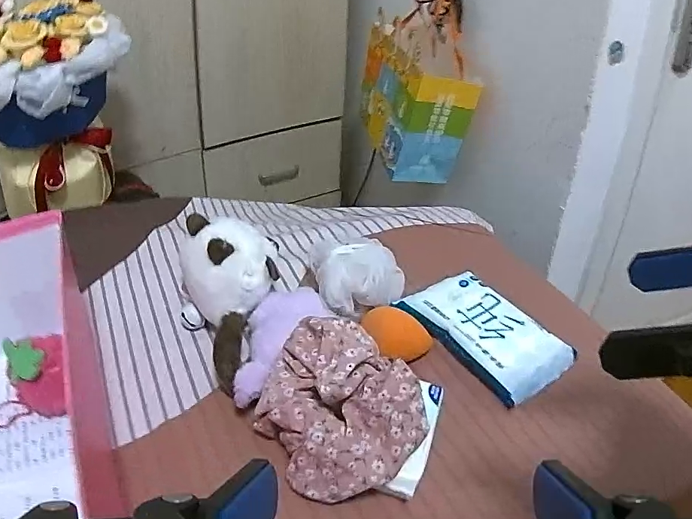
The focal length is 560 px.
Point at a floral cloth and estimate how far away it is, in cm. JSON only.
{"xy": [345, 420], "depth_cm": 30.4}
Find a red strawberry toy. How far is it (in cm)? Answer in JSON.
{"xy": [40, 375], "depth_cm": 30.9}
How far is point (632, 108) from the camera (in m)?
0.729
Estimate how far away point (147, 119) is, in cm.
94.3
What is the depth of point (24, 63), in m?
0.536
